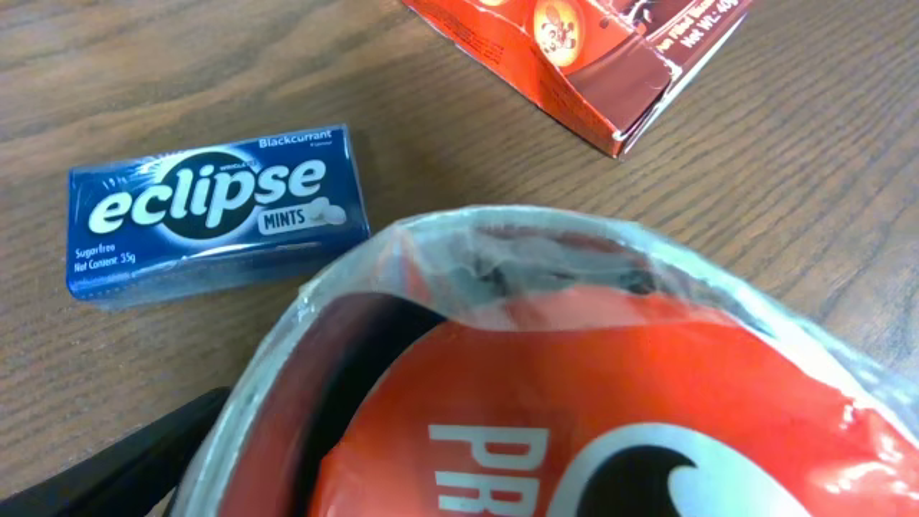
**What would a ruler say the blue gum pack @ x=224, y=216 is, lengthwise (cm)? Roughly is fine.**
8 centimetres end to end.

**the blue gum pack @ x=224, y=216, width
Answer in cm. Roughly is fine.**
I'd say 4 centimetres.

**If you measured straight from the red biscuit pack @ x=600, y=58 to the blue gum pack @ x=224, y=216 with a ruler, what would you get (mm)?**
Estimated: 117 millimetres.

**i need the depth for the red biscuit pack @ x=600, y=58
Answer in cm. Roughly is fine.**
It's 14 centimetres away.

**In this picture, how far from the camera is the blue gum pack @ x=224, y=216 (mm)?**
124 millimetres or so.

